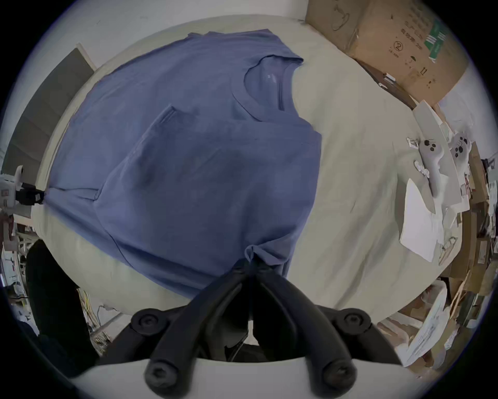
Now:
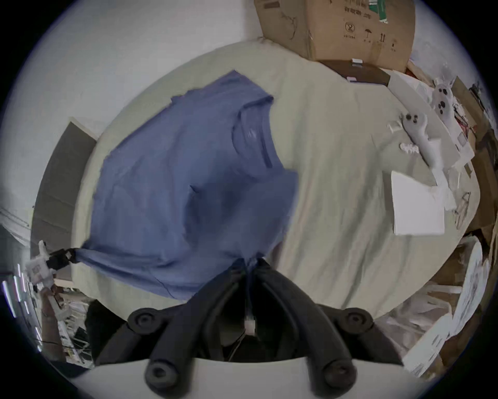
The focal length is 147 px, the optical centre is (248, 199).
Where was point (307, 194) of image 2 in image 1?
[321, 163]
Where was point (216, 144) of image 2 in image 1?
[224, 80]
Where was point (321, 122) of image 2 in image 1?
[348, 103]
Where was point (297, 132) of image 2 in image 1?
[321, 99]
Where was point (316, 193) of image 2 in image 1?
[331, 165]
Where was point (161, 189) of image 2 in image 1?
[138, 114]
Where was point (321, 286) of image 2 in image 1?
[312, 284]
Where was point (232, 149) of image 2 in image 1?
[241, 88]
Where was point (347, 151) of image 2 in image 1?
[369, 140]
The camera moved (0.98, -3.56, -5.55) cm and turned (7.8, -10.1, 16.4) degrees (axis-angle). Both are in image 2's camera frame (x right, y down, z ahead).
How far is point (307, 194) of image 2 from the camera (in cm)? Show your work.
Match in image 1: (321, 163)
Lens distortion: too large to triangulate
Estimated depth ≈ 18.3 cm
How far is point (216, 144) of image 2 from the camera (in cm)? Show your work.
Match in image 1: (224, 80)
Lens distortion: too large to triangulate
Estimated depth ≈ 24.8 cm
